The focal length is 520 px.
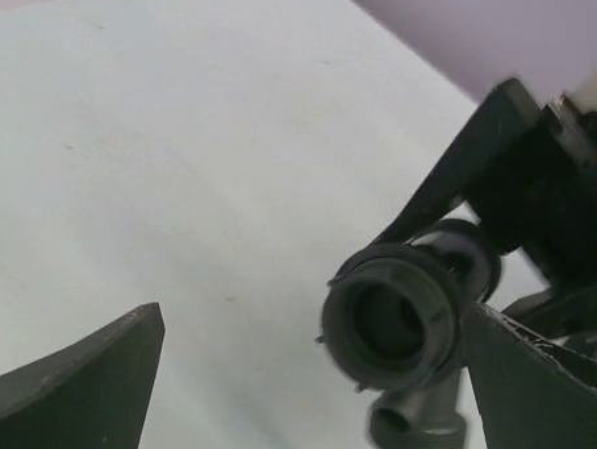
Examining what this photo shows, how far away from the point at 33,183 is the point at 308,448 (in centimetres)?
32.4

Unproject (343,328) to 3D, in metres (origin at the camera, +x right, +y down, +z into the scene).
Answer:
(0.019, 0.045, 0.218)

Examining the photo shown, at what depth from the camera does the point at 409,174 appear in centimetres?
63.0

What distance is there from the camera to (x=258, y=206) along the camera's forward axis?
1.719 feet

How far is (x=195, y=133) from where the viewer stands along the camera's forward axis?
1.831ft

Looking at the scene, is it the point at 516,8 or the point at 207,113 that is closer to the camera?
the point at 207,113

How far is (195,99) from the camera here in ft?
1.936

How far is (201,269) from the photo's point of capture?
460 millimetres

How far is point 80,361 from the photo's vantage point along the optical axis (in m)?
0.100

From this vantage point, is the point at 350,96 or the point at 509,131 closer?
the point at 509,131

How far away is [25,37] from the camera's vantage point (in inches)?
22.28

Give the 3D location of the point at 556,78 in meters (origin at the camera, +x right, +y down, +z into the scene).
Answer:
(0.384, -0.216, 0.753)

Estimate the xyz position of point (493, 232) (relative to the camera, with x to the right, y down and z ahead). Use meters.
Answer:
(0.098, 0.004, 0.255)

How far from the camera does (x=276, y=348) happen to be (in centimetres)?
43.6

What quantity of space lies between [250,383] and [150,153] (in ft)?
0.830

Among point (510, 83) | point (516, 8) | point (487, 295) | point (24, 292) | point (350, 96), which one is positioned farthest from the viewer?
point (516, 8)

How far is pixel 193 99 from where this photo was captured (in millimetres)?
589

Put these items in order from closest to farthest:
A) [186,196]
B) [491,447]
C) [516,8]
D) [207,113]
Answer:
[491,447] → [186,196] → [207,113] → [516,8]

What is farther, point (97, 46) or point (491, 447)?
point (97, 46)

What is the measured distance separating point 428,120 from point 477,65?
202 mm

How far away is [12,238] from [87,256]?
0.058m

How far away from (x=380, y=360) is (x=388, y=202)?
1.268 feet
